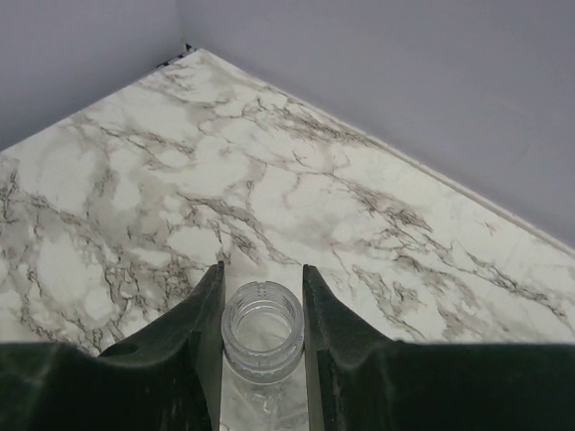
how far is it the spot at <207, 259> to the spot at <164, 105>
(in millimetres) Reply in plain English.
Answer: Straight-line distance, the spot at <207, 259> to the spot at <164, 105>: 249 millimetres.
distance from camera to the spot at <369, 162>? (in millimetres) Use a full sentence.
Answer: The spot at <369, 162> sits 475 millimetres from the camera.
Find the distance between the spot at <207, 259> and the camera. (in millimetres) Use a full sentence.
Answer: The distance from the camera to the spot at <207, 259> is 379 millimetres.
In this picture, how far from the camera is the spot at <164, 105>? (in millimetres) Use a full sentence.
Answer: The camera sees the spot at <164, 105> at a depth of 518 millimetres.
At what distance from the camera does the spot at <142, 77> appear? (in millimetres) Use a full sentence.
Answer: The depth at the spot at <142, 77> is 559 millimetres.
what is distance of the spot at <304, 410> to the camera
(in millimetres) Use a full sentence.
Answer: The range from the camera to the spot at <304, 410> is 298 millimetres.
